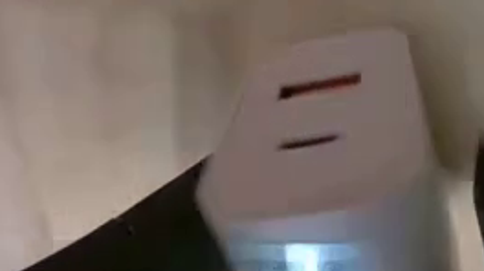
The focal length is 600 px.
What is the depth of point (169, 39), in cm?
9.7
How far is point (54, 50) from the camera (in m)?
0.100
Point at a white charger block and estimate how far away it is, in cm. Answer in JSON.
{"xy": [321, 207], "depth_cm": 6.7}
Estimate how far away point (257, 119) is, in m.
0.083
